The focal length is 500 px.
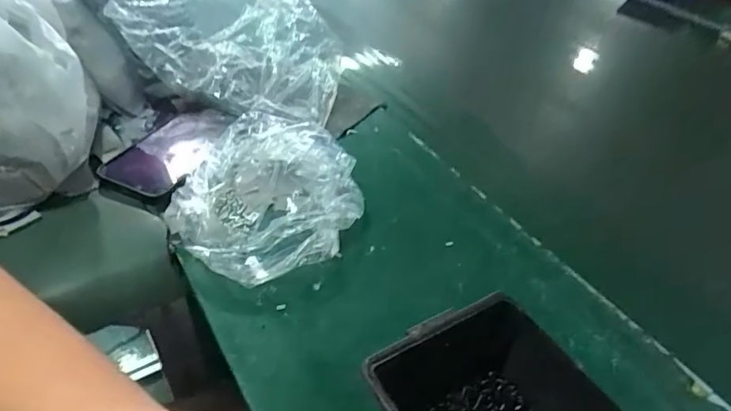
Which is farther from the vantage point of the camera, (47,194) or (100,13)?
(100,13)

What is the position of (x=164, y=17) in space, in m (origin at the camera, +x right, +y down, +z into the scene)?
(-0.228, -0.213, 0.560)

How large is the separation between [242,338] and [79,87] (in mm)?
262

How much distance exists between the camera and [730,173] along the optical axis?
3.283 ft

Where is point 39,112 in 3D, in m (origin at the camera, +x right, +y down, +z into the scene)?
(-0.274, -0.078, 0.415)

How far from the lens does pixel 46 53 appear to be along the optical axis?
1.285ft

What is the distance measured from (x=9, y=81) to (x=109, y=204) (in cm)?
12.1

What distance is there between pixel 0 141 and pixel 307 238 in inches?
9.88

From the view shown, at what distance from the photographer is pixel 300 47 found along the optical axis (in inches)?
25.85

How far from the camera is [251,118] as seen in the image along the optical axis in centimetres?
47.7

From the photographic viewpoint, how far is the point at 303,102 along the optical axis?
0.58 meters

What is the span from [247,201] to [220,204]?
0.02 meters

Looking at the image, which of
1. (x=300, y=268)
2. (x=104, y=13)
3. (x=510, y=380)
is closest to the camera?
(x=510, y=380)

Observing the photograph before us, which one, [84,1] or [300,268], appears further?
[84,1]

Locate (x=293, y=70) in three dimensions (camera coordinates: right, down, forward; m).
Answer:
(-0.094, -0.178, 0.652)

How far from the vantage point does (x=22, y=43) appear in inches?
14.93

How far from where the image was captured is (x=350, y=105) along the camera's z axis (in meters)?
0.61

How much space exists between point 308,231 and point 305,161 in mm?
84

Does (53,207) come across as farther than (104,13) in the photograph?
No

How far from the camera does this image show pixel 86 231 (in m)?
0.42

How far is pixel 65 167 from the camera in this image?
430mm

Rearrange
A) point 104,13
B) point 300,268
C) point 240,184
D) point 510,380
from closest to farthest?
point 510,380 → point 300,268 → point 240,184 → point 104,13

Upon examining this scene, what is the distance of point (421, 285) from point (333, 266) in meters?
0.07
